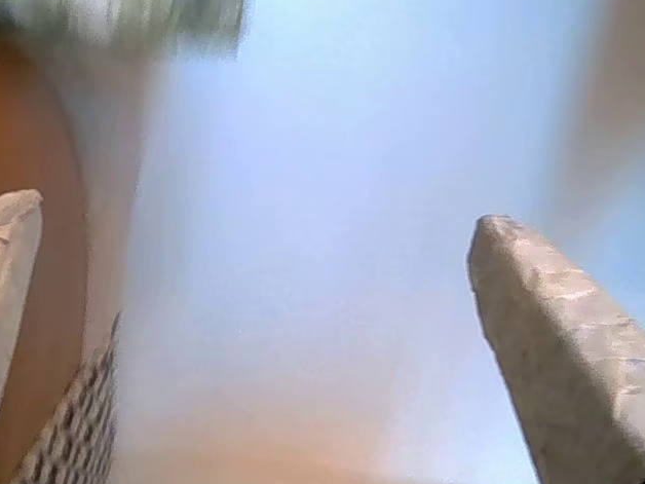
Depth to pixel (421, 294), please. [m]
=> 0.663
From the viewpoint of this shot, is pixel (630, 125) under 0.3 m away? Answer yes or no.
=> No
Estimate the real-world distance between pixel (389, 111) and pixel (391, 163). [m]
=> 0.046
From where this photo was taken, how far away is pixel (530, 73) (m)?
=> 0.601
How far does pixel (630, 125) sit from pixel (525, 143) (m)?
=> 0.091
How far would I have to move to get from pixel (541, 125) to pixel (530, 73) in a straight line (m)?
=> 0.048
